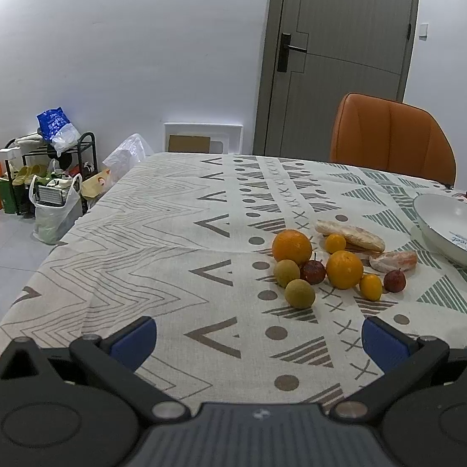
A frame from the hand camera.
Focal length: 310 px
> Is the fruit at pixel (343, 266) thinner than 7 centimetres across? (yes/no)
yes
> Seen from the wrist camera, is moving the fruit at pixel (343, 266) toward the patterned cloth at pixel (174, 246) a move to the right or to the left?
left
